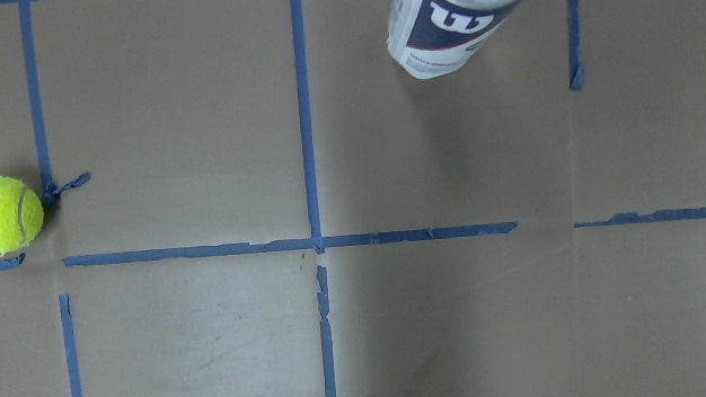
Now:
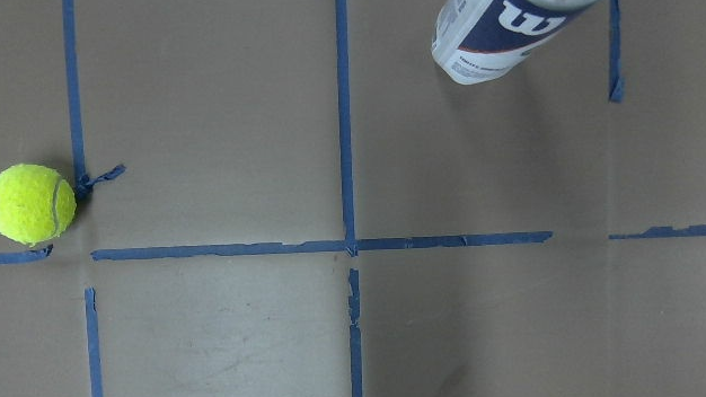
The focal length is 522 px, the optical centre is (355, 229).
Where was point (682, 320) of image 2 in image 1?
[650, 305]
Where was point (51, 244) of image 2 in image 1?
[22, 252]
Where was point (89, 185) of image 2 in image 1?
[56, 194]
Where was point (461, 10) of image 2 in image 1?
[401, 10]
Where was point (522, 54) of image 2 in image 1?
[467, 49]
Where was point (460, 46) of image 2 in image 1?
[408, 44]
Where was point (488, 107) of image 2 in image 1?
[448, 100]
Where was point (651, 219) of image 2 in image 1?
[615, 205]
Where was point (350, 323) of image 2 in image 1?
[320, 319]
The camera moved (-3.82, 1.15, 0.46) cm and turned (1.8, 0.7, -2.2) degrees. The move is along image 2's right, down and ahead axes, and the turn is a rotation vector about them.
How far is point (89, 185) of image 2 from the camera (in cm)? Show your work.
Same point in image 1: (56, 194)
Lens distortion: small
With the camera's turn undone = (56, 194) rotated by (-1.8, -0.7, 2.2) degrees = (49, 199)
Parallax in x = 49 − 89 = -40 px
Pixels from centre = 49 − 355 = -306 px
Depth = (focal length × move right − pixels from centre × move ahead) ÷ parallax = (522 × (-3.82) − (-306) × 0.46) ÷ (-40) = (-1994.04 − (-140.76)) ÷ (-40) = -1853.28 ÷ (-40) = 46.3 cm
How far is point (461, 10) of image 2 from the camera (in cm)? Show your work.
Same point in image 1: (401, 10)
Lens distortion: small
With the camera's turn undone = (401, 10) rotated by (-1.8, -0.7, 2.2) degrees = (402, 31)
Parallax in x = 402 − 461 = -59 px
Pixels from centre = 402 − 355 = 47 px
Depth = (focal length × move right − pixels from centre × move ahead) ÷ parallax = (522 × (-3.82) − 47 × 0.46) ÷ (-59) = (-1994.04 − 21.62) ÷ (-59) = -2015.66 ÷ (-59) = 34.2 cm
